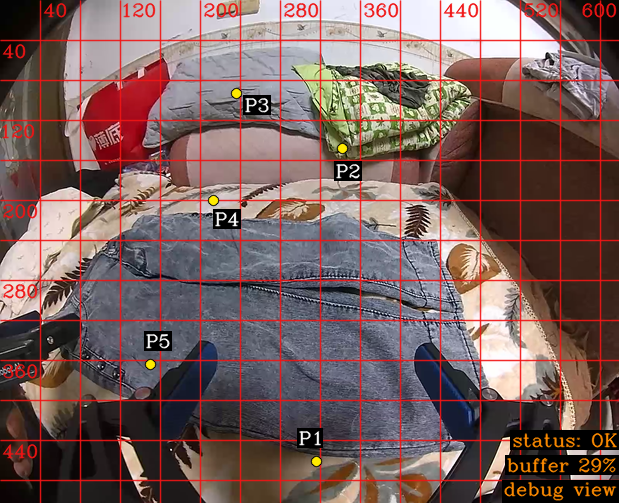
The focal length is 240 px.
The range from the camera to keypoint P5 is 19.8 cm.
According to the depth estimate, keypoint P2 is 55.1 cm from the camera.
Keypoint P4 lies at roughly 51.0 cm from the camera.
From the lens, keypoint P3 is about 49.1 cm away.
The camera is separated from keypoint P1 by 15.3 cm.
